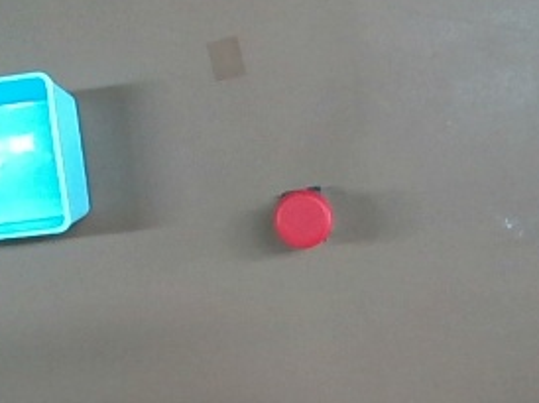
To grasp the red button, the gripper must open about 3.7 cm.
